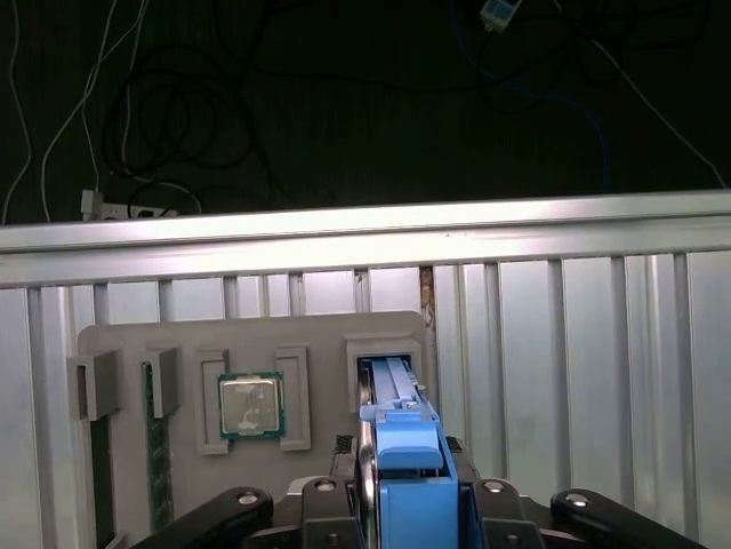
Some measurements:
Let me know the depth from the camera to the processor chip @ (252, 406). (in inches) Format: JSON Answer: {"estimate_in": 10}
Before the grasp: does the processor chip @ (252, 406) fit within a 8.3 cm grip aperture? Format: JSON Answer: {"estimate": true}
